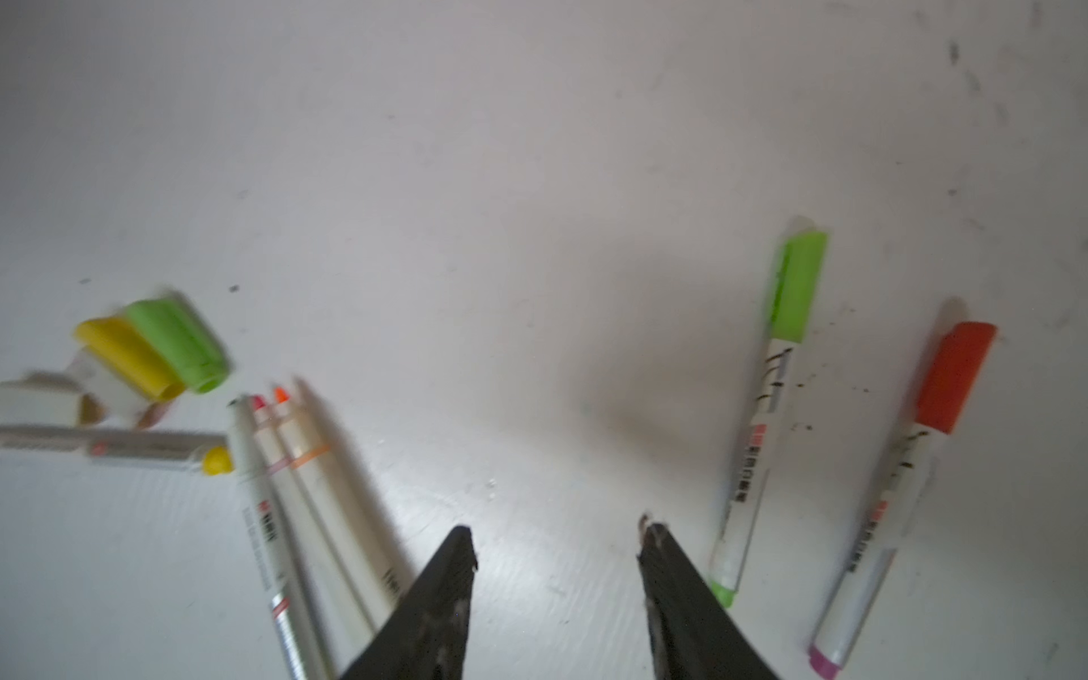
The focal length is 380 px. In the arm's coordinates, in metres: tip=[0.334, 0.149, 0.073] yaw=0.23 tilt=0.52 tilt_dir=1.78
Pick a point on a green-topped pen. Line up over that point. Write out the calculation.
Green-topped pen: pixel (760, 424)
Where the gripper would land: (551, 468)
Error right in the image ≈ 0.080 m
Error up in the image ≈ 0.018 m
Image right, in the arm's axes = (cos(yaw), sin(yaw)) = (cos(0.23), sin(0.23)) = (0.974, 0.228)
Image up, in the arm's axes = (-sin(yaw), cos(yaw)) = (-0.228, 0.974)
Move = error right × image right + error up × image up = 0.080 × (0.974, 0.228) + 0.018 × (-0.228, 0.974) = (0.074, 0.036) m
New position = tip + move = (0.334, 0.149) + (0.074, 0.036) = (0.408, 0.185) m
Distance to move = √(0.074² + 0.036²) = 0.082 m
Lined up to begin with (within 0.02 m)? 0.082 ≥ 0.02, so no
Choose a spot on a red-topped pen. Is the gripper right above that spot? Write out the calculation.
Red-topped pen: pixel (907, 471)
Where the gripper would land: (551, 468)
Error right in the image ≈ 0.136 m
Error up in the image ≈ 0.002 m
Image right, in the arm's axes = (cos(yaw), sin(yaw)) = (cos(0.23), sin(0.23)) = (0.974, 0.228)
Image up, in the arm's axes = (-sin(yaw), cos(yaw)) = (-0.228, 0.974)
Move = error right × image right + error up × image up = 0.136 × (0.974, 0.228) + 0.002 × (-0.228, 0.974) = (0.132, 0.033) m
New position = tip + move = (0.334, 0.149) + (0.132, 0.033) = (0.466, 0.182) m
Distance to move = √(0.132² + 0.033²) = 0.136 m
Lined up (within 0.02 m)? 0.136 ≥ 0.02, so no
